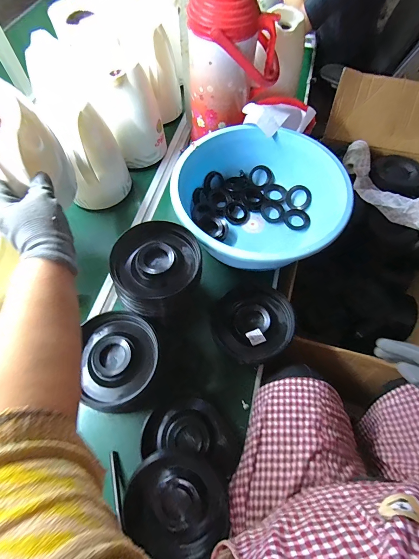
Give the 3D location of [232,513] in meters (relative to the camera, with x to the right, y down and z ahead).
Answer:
(0.035, 0.352, 0.422)

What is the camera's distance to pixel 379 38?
1062 mm

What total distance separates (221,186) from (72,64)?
0.456m

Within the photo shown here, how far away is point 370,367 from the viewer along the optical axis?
1.980ft

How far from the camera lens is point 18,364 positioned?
0.235m

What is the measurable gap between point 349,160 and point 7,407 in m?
0.962

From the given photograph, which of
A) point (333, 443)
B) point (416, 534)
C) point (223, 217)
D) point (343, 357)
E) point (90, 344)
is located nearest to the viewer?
point (416, 534)

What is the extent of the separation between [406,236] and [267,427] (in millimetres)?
695

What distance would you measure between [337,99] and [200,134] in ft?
1.603

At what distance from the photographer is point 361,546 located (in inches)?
9.11

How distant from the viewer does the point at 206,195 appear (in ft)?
2.330

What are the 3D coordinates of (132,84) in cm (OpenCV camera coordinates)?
(-17.2, -43.4, 62.4)

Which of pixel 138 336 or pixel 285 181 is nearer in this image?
pixel 138 336

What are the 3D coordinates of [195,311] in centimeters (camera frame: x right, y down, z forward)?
(-2.8, 6.5, 56.9)

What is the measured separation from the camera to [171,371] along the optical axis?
21.07 inches

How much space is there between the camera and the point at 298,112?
30.79 inches

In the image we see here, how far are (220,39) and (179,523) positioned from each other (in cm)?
86.5

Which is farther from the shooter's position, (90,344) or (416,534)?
(90,344)

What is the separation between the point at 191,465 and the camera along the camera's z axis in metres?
0.452

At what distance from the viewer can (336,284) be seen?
0.853 m

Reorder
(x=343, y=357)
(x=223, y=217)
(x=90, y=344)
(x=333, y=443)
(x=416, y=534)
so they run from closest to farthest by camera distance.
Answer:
1. (x=416, y=534)
2. (x=333, y=443)
3. (x=90, y=344)
4. (x=343, y=357)
5. (x=223, y=217)

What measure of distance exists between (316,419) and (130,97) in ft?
2.476

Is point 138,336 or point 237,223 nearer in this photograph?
point 138,336
